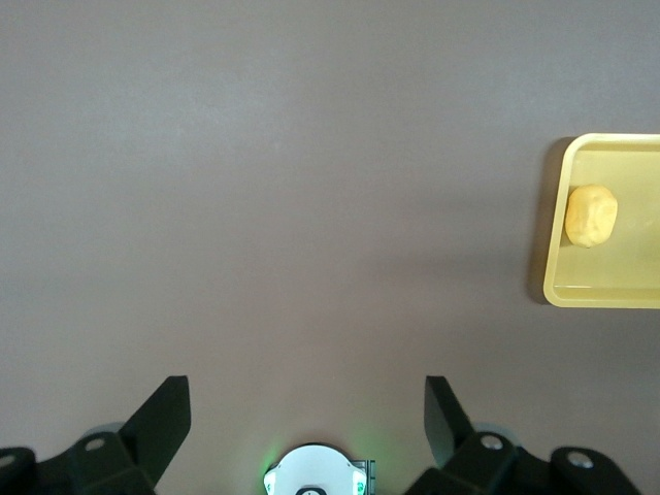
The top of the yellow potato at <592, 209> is 0.036 meters above the table.
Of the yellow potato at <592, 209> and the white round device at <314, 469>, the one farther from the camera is the white round device.
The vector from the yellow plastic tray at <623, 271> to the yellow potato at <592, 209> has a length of 0.131 meters.
